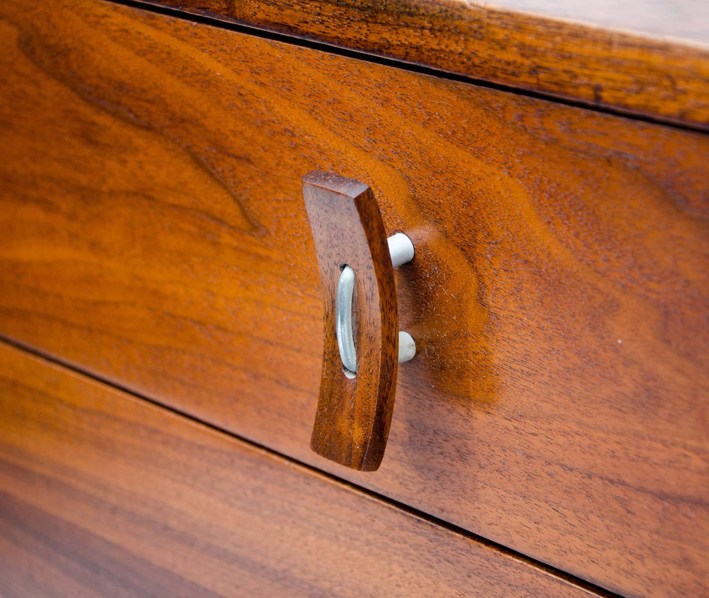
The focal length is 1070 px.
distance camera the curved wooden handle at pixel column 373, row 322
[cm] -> Approx. 32.6 centimeters.
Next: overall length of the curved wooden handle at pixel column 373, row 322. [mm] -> Approx. 90 millimeters.
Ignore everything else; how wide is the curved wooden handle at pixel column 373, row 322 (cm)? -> Approx. 2.2 centimeters.
